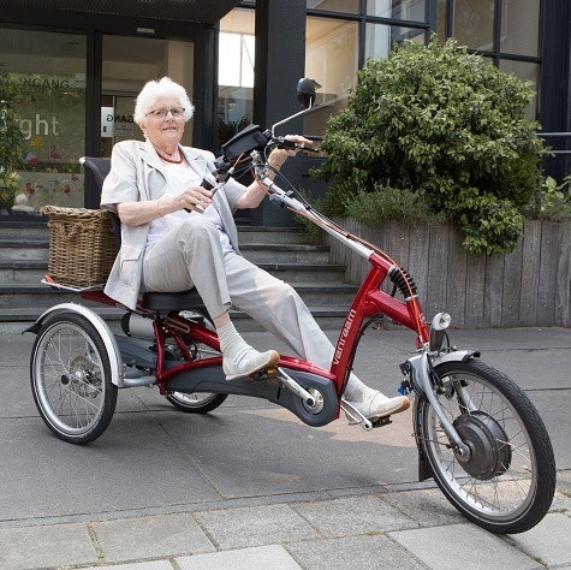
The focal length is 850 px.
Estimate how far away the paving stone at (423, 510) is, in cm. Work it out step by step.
Opposite edges: (382, 495), (465, 522)
Physical size ~ 34.6 cm
Apparent size = sqrt((465 - 382)**2 + (522 - 495)**2) = 87 px
Distance = focal length * physical size / apparent size = 850 * 34.6 / 87 = 338.0 cm
